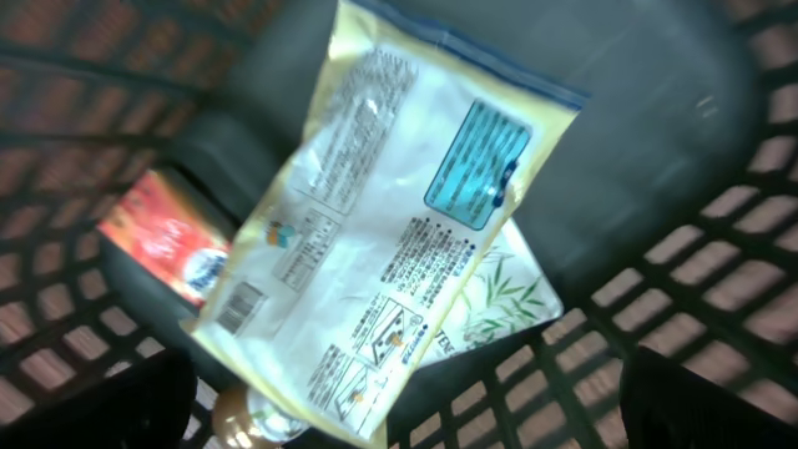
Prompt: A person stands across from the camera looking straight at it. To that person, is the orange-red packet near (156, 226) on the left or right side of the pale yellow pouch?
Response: right

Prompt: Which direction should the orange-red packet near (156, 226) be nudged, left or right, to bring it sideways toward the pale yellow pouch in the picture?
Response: right

